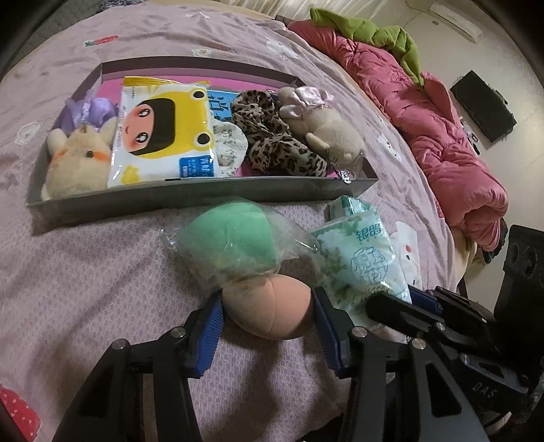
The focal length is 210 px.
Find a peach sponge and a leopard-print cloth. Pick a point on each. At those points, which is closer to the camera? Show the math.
Peach sponge: at (269, 306), depth ≈ 9.9 cm
Leopard-print cloth: at (272, 143), depth ≈ 14.0 cm
Depths: 9.9 < 14.0
Closer: peach sponge
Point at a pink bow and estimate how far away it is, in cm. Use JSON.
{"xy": [314, 98], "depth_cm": 16.1}
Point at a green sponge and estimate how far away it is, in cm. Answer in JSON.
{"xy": [231, 238], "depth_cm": 9.7}
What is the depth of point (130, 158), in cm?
9.9
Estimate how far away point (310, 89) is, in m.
0.168
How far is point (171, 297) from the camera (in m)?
0.110
